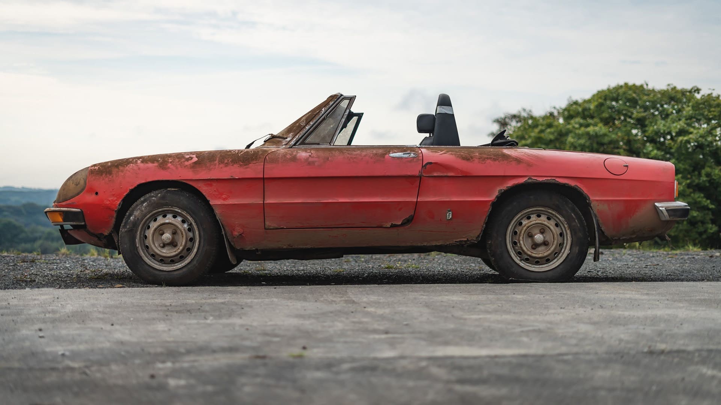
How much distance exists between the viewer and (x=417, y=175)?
556 cm

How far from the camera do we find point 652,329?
3.35 m

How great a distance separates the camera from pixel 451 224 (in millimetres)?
5621

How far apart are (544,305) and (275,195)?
236 centimetres

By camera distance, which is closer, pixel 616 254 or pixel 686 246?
pixel 616 254

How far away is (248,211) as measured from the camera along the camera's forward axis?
5.56 metres

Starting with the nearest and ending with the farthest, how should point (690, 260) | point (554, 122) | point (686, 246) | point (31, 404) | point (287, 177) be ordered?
point (31, 404) → point (287, 177) → point (690, 260) → point (686, 246) → point (554, 122)

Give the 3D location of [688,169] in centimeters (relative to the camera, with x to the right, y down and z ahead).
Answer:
(1314, -133, 2847)

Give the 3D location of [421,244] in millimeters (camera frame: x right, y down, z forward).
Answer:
(486, 337, 5652)

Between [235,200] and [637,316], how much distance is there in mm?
3118

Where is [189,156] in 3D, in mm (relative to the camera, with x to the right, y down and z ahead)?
(-1383, -372, 5738)

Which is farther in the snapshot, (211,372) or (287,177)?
(287,177)

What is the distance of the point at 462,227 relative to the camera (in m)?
5.64

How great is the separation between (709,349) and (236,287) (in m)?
3.19

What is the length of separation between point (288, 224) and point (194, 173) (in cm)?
85

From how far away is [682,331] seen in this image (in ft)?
10.9

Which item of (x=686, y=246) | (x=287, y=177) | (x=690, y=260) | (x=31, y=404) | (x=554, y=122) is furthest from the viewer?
(x=554, y=122)

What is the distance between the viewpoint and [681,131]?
1152 inches

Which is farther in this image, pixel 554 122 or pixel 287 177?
pixel 554 122

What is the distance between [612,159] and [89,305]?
4.16 m

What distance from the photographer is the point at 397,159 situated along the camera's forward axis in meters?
5.58

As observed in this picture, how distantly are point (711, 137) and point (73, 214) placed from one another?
92.9 ft

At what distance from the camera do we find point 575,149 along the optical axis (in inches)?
1192
